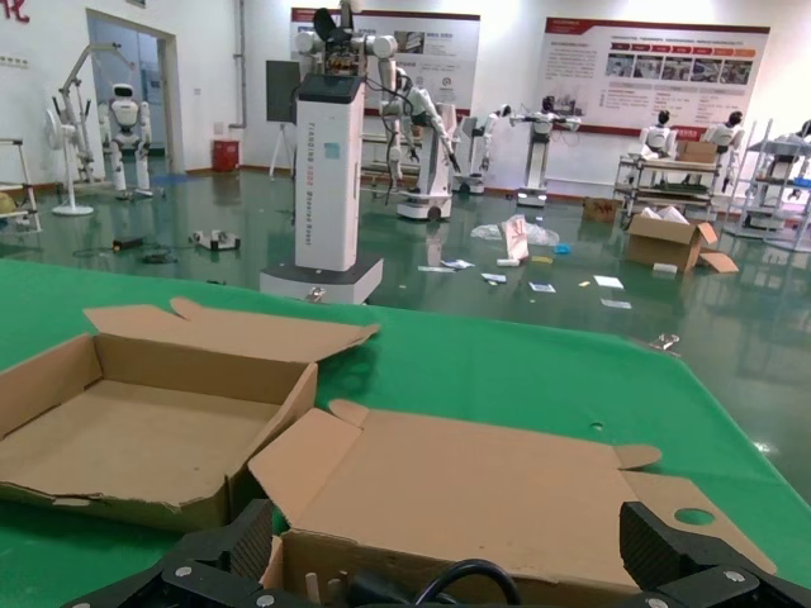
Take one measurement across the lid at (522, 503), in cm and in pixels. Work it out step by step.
Actual size ≈ 36.4 cm
Opposite edges: (251, 463), (745, 536)
Size in the image = √((745 - 251)² + (536 - 463)²) = 499 px
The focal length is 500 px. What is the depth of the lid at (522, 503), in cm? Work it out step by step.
Distance = focal length · actual size / size in the image = 500 · 36.4 / 499 = 36.5 cm
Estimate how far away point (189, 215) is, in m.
4.989
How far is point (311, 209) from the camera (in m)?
2.565
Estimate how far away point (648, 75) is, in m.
6.154
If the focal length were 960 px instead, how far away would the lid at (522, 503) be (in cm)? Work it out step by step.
Distance = focal length · actual size / size in the image = 960 · 36.4 / 499 = 70.0 cm
